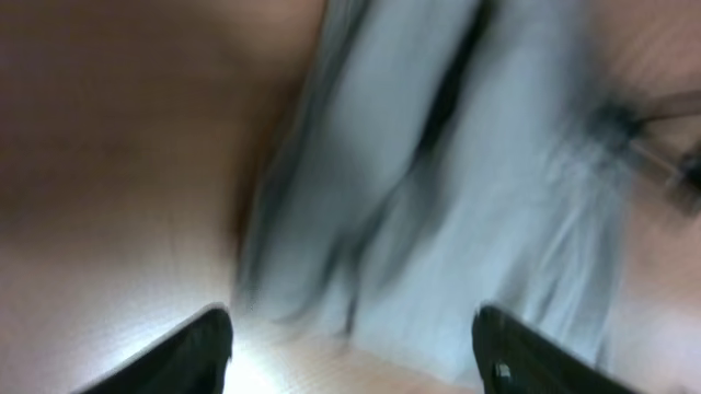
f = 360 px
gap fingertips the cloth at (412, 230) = 127 millimeters
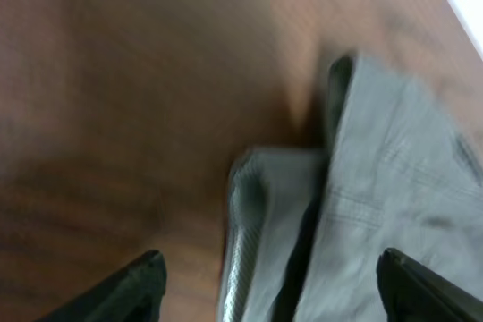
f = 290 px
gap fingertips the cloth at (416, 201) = 179 millimeters
